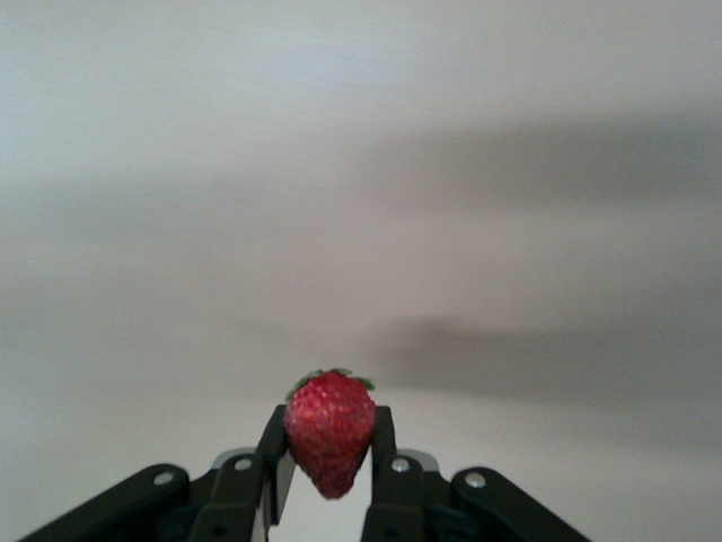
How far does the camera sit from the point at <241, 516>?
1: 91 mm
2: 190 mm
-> 1
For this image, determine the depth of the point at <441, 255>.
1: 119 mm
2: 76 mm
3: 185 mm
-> 3
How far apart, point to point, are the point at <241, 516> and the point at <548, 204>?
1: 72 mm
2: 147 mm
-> 2
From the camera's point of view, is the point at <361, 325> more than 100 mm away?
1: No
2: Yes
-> 2
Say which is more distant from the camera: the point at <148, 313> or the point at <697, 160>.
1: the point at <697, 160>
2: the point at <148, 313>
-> 2
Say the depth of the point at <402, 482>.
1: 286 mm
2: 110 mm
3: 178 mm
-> 2
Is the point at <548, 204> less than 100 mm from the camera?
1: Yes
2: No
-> 2
